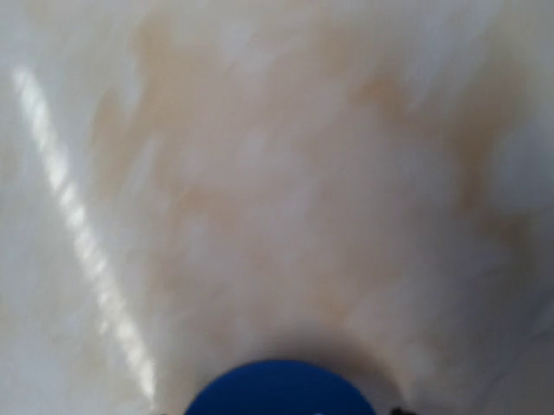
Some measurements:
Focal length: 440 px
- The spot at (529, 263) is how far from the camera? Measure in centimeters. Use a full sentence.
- Relative to the camera, the spot at (529, 263) sits at a depth of 11.6 centimeters.
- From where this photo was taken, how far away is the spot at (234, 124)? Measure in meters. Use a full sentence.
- Relative to the camera, the spot at (234, 124) sits at a depth of 0.111 meters.
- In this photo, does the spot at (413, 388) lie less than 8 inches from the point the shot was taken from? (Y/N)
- Y
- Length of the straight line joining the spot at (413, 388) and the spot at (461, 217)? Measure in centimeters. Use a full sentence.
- The actual distance between the spot at (413, 388) and the spot at (461, 217) is close to 4.9 centimeters.
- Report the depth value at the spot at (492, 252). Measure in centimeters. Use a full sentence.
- The distance from the camera to the spot at (492, 252) is 11.5 centimeters.
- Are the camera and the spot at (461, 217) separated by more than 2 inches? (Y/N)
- Y
